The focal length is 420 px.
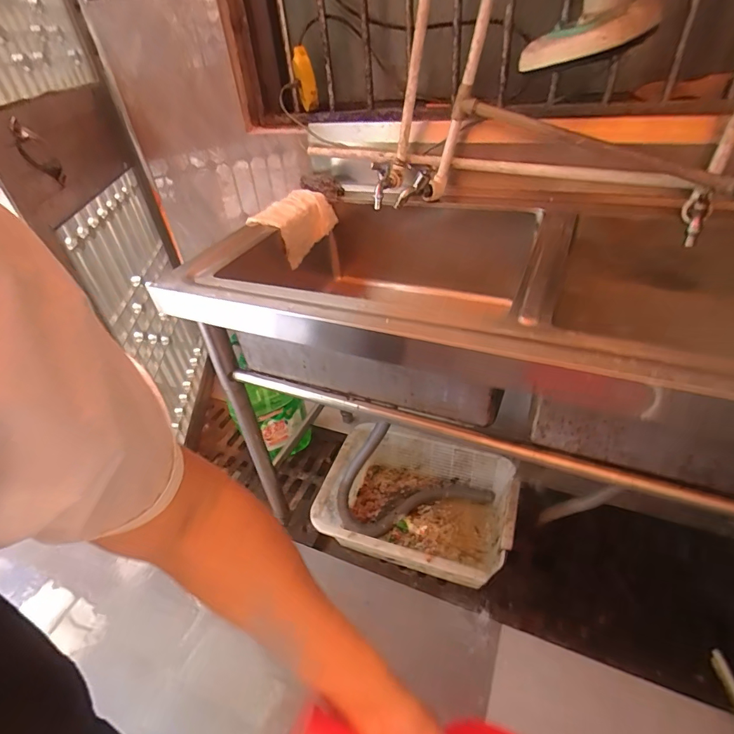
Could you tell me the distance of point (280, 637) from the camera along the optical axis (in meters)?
0.331

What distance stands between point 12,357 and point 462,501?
122.2 centimetres

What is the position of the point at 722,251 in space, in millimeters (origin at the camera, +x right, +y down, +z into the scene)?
(612, -197, 730)

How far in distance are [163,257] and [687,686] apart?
1.848 meters

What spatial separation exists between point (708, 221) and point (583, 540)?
2.642 feet

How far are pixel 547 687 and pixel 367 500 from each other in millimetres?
601

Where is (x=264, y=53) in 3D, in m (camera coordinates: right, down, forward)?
(-0.259, -0.788, 1.067)

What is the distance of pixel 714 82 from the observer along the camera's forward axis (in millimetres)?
876

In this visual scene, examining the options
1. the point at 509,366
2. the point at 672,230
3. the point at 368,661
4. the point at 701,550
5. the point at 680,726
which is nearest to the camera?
the point at 368,661

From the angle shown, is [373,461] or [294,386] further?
[373,461]

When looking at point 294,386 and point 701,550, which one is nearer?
point 294,386

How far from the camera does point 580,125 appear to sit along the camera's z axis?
81.6 centimetres

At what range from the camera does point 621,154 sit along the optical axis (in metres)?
0.779

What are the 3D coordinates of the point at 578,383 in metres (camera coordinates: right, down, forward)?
(0.233, 0.019, 0.465)

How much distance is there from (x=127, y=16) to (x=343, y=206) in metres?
0.781

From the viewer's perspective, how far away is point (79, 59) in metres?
1.118

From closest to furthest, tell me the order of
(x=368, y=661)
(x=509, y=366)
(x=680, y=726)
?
(x=368, y=661) → (x=509, y=366) → (x=680, y=726)

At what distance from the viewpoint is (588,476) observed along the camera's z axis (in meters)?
0.616

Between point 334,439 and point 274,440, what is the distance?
0.220 metres

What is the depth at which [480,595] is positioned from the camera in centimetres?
100.7

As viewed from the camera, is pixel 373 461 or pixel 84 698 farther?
pixel 373 461

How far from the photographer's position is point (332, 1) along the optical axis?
99.3cm

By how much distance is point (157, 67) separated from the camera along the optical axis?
115.9 centimetres
